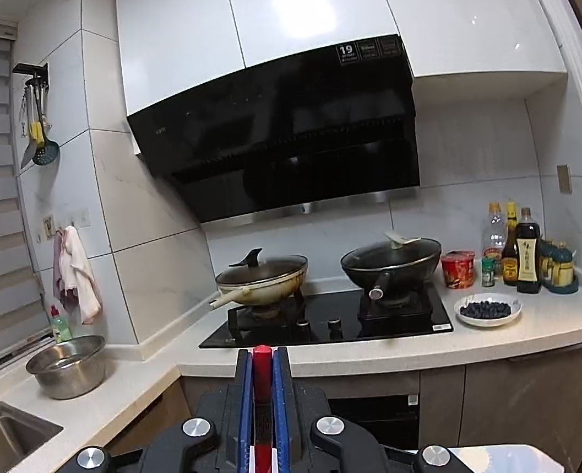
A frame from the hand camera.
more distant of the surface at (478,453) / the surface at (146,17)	the surface at (146,17)
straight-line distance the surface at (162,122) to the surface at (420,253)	89.1 centimetres
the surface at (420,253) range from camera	92.9 centimetres
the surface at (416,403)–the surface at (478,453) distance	34.3 centimetres
